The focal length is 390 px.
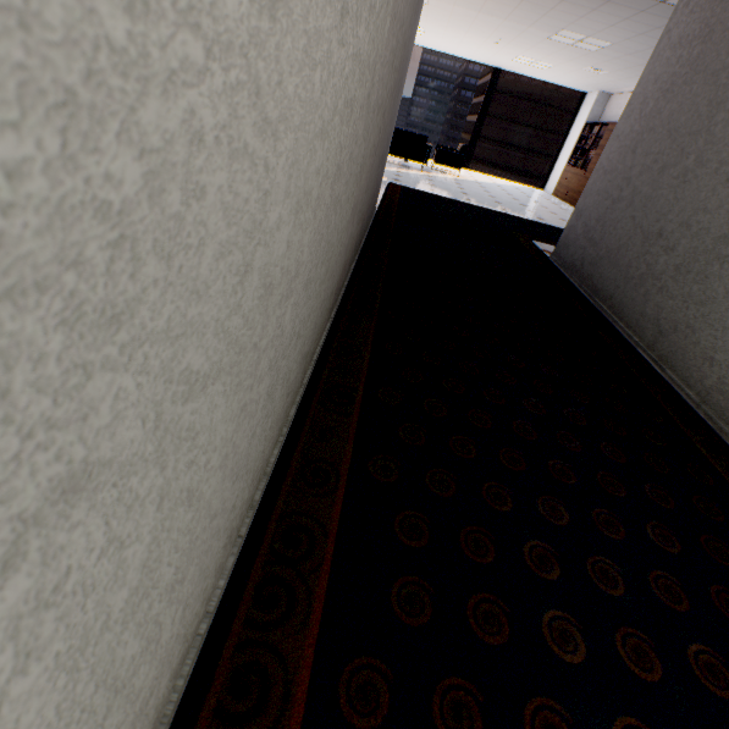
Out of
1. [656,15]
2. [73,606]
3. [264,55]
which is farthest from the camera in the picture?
[656,15]

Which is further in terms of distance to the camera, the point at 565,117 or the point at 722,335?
the point at 565,117

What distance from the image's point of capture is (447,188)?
335 inches

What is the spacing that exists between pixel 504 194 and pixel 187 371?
37.1ft

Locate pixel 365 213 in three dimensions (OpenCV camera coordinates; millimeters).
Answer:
(8, -1174, 3023)

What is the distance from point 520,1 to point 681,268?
628 centimetres

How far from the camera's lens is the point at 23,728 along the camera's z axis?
1.02 feet

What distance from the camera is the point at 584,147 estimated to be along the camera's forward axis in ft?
39.2

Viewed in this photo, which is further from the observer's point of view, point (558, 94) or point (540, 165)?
point (540, 165)

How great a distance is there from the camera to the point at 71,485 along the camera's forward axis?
0.29 m

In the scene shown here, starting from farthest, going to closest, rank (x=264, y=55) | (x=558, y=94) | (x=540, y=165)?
(x=540, y=165), (x=558, y=94), (x=264, y=55)

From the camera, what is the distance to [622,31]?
6.40m

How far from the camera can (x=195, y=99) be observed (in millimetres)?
327

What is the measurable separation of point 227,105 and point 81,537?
42 centimetres

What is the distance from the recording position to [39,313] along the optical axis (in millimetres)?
225

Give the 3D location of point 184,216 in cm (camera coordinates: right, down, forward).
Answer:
(-16, -14, 36)

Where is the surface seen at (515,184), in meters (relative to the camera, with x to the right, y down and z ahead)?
(5.23, -6.21, 13.51)

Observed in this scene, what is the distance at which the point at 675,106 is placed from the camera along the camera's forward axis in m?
3.31

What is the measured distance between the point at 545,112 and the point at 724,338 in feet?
238

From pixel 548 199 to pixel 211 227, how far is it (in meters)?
13.6

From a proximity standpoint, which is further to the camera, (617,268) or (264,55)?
(617,268)

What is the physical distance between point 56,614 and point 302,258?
2.62ft

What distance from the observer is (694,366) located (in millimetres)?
2496
